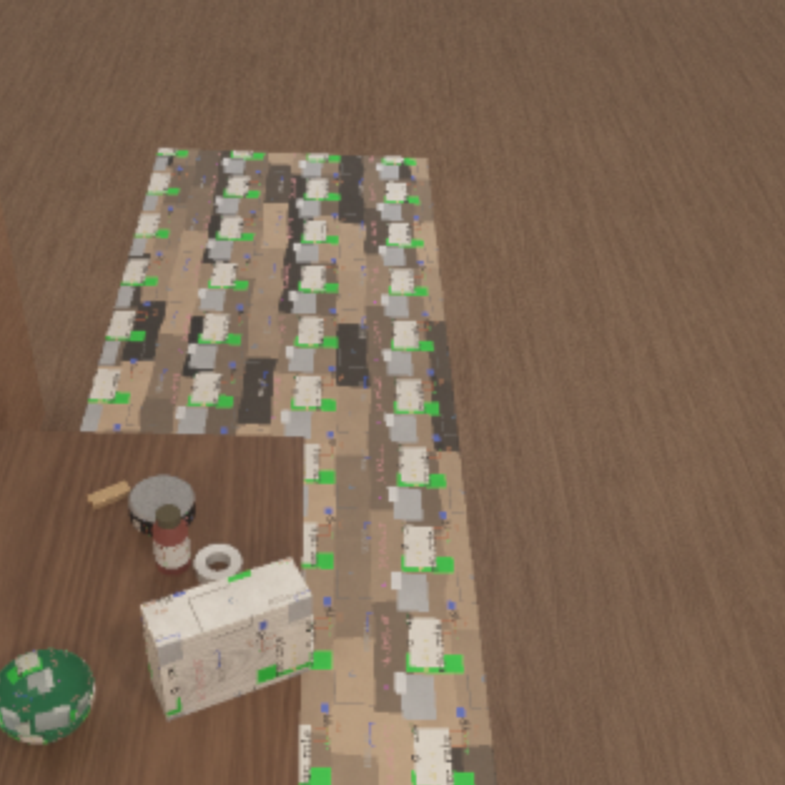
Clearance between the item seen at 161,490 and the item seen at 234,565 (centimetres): 5.2
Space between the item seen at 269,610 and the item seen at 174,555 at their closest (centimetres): 13.5
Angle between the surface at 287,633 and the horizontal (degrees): 90
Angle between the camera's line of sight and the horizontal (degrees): 39
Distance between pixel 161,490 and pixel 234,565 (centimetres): 15.1
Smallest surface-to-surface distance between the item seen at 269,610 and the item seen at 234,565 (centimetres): 9.3
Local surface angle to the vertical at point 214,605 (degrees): 90
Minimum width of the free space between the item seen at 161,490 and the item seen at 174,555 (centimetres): 2.1
